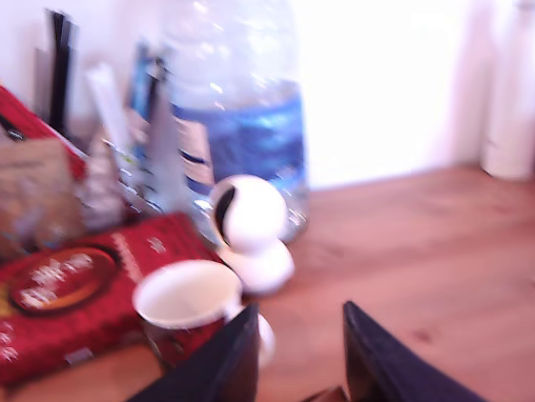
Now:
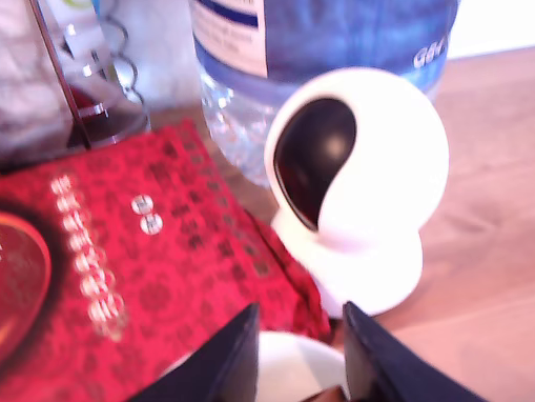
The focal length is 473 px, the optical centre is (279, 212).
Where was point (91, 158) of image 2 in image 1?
[130, 230]
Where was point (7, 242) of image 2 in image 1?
[93, 258]
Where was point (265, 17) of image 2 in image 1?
[211, 161]
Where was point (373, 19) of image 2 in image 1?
[253, 157]
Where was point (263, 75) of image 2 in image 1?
[212, 184]
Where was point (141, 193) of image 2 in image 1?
[152, 241]
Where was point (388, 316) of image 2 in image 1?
[272, 295]
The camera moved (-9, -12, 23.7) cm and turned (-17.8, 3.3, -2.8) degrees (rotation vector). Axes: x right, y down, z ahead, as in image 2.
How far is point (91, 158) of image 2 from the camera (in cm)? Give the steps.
Same point in image 1: (130, 230)
Lens distortion: small
Corrected for the turn = (130, 230) rotated by (17.8, -3.3, 2.8) degrees = (96, 70)
Disparity in y = 70 - 158 = -88 px
Pixels from centre = 70 - 212 = -142 px
Depth = (focal length * move down - pixels from centre * move ahead) / disparity = (473 * (-12) - (-142) * 23.7) / (-88) = (-5676 - (-3365.4)) / (-88) = -2310.6 / (-88) = 26.3 cm
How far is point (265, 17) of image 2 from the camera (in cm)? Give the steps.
Same point in image 1: (211, 161)
Lens distortion: small
Corrected for the turn = (211, 161) rotated by (17.8, -3.3, 2.8) degrees = (182, -4)
Disparity in x = 182 - 265 = -83 px
Pixels from centre = 182 - 279 = -97 px
Depth = (focal length * move right - pixels from centre * move ahead) / disparity = (473 * (-9) - (-97) * 23.7) / (-83) = (-4257 - (-2298.9)) / (-83) = -1958.1 / (-83) = 23.6 cm
